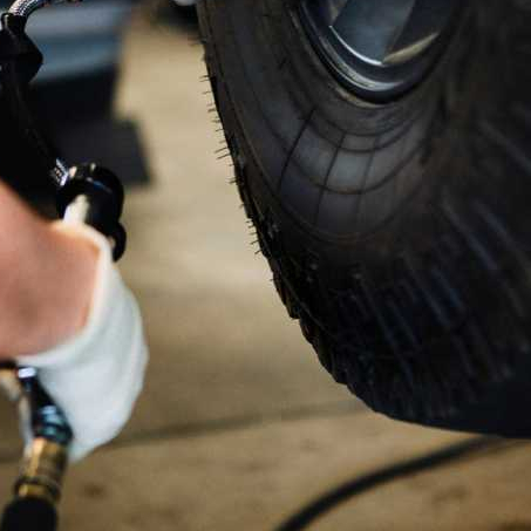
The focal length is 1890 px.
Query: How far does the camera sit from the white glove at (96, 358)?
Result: 1.213 m
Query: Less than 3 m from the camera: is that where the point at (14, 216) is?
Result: Yes
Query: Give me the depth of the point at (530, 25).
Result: 1.121 m
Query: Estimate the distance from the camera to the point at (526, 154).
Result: 1.137 m
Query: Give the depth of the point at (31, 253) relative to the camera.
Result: 1.166 m
